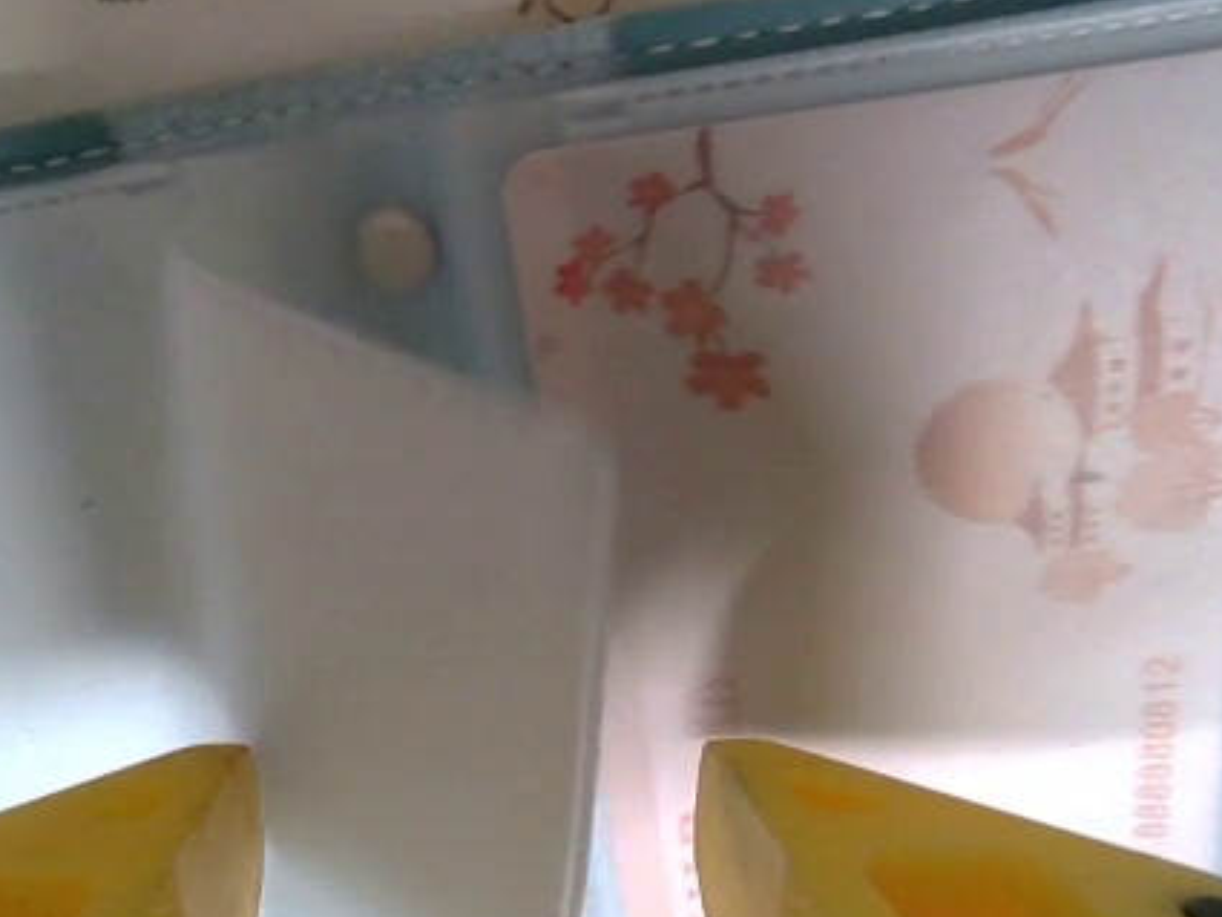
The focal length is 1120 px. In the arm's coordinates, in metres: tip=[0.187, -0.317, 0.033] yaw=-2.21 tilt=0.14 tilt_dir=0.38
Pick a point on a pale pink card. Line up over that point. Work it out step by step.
Pale pink card: at (910, 409)
Where the gripper would land: (487, 742)
Error right in the image ≈ 0.035 m
Error up in the image ≈ 0.030 m
Image right, in the arm's axes = (cos(yaw), sin(yaw)) = (cos(-2.21), sin(-2.21)) = (-0.597, -0.803)
Image up, in the arm's axes = (-sin(yaw), cos(yaw)) = (0.803, -0.597)
Move = error right × image right + error up × image up = 0.035 × (-0.597, -0.803) + 0.030 × (0.803, -0.597) = (0.003, -0.046) m
New position = tip + move = (0.187, -0.317) + (0.003, -0.046) = (0.190, -0.363) m
Distance to move = √(0.003² + (-0.046)²) = 0.046 m
Lined up before the move (within 0.02 m)? 0.046 ≥ 0.02, so no
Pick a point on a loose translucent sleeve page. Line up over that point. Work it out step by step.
Loose translucent sleeve page: at (389, 610)
Where the gripper would land: (487, 742)
Error right in the image ≈ -0.007 m
Error up in the image ≈ 0.013 m
Image right, in the arm's axes = (cos(yaw), sin(yaw)) = (cos(-2.21), sin(-2.21)) = (-0.597, -0.803)
Image up, in the arm's axes = (-sin(yaw), cos(yaw)) = (0.803, -0.597)
Move = error right × image right + error up × image up = -0.007 × (-0.597, -0.803) + 0.013 × (0.803, -0.597) = (0.015, -0.002) m
New position = tip + move = (0.187, -0.317) + (0.015, -0.002) = (0.202, -0.319) m
Distance to move = √(0.015² + (-0.002)²) = 0.015 m
Lined up before the move (within 0.02 m)? 0.015 < 0.02, so yes
